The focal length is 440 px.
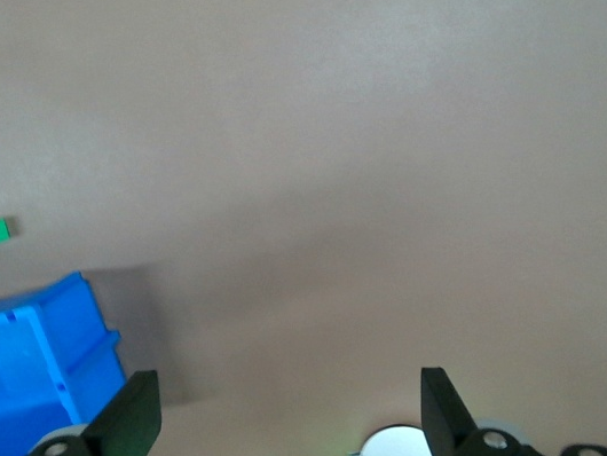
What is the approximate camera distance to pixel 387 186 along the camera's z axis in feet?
2.19

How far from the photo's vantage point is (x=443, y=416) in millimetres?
118

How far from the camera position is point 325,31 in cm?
61.3

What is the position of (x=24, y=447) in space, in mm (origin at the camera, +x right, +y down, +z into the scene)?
(-445, 350, 731)

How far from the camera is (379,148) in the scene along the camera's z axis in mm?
651

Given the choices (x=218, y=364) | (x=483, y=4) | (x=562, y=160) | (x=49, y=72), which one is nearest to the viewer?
(x=483, y=4)

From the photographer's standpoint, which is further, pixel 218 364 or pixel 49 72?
pixel 218 364

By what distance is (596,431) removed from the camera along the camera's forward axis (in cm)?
74.1

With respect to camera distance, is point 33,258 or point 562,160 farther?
point 33,258

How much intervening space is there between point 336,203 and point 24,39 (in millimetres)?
523

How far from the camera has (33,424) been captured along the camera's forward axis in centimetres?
76.9

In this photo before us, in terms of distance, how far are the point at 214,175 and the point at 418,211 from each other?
318 mm

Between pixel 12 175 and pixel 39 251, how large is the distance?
0.13 m

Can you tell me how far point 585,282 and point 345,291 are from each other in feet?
1.23

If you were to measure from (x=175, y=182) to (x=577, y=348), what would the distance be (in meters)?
0.70

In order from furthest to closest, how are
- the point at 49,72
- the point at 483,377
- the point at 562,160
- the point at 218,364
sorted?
1. the point at 218,364
2. the point at 483,377
3. the point at 49,72
4. the point at 562,160

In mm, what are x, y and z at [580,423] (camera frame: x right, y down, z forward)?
(470, 332, 740)

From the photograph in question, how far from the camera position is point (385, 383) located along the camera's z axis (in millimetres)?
758

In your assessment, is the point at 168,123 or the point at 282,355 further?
the point at 282,355

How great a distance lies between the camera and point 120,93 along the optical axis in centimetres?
66.7

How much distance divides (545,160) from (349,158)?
28.6 centimetres

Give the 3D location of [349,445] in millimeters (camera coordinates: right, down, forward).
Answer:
(84, 389, 801)

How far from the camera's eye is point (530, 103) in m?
0.61
